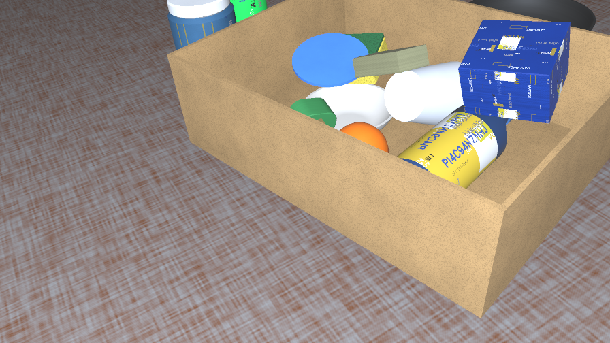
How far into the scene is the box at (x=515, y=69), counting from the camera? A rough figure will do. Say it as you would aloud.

Forty-seven centimetres.

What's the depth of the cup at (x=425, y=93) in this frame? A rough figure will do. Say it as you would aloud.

Fifty-four centimetres.

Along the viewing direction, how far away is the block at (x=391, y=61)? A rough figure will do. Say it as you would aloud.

Fifty-four centimetres.

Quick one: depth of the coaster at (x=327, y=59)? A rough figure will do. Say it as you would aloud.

Sixty-three centimetres.

